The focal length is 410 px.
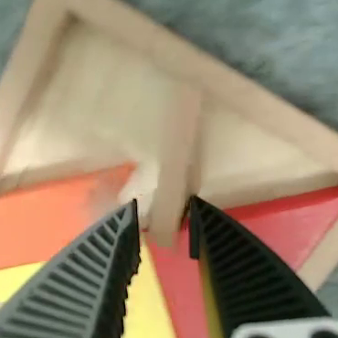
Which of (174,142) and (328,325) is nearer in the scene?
(328,325)

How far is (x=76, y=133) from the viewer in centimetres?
14.2

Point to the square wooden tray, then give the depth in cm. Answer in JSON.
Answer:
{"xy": [259, 101], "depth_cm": 12.5}

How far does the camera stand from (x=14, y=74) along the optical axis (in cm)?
13.0

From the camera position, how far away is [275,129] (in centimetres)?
12.7

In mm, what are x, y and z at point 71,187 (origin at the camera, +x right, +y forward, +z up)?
(-33, 143, -6)

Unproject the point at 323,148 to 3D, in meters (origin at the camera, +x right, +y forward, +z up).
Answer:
(0.048, 0.128, 0.006)

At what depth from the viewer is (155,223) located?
14.5 cm

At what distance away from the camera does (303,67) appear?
129 millimetres

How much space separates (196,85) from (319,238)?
65 millimetres

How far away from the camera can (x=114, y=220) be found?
0.114m

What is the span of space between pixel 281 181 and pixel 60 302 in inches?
3.26

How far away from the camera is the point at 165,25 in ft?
0.417

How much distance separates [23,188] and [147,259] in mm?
50

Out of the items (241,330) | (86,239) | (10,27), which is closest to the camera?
(241,330)

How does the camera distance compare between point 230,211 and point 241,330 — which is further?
point 230,211

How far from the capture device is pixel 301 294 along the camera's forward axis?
0.088m

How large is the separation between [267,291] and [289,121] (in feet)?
0.186
